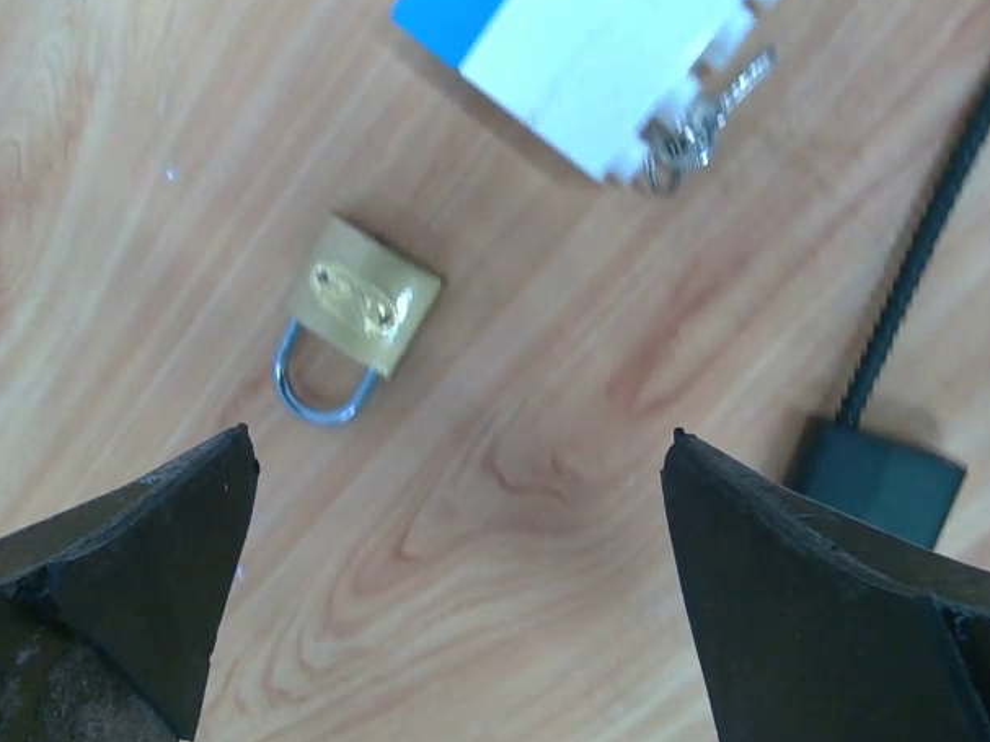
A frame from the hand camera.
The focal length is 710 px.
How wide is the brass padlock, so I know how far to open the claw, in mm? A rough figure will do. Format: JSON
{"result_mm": 34}
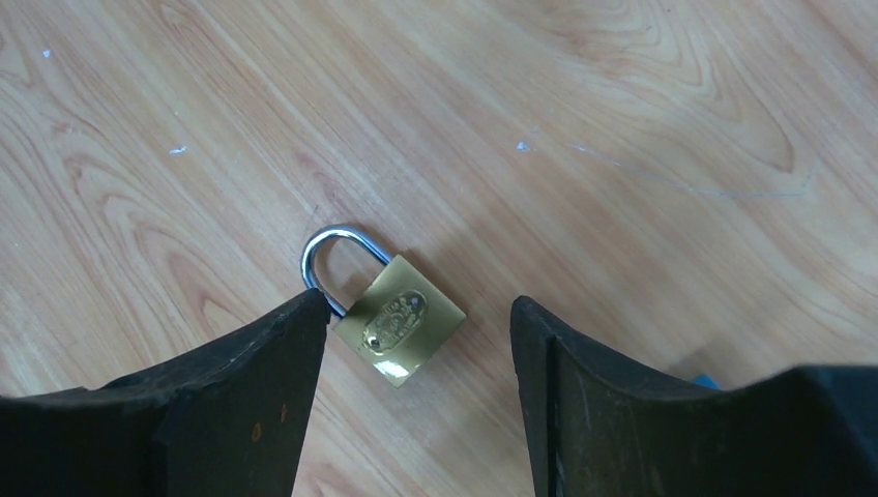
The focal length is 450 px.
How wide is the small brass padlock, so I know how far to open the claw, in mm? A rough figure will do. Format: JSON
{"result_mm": 35}
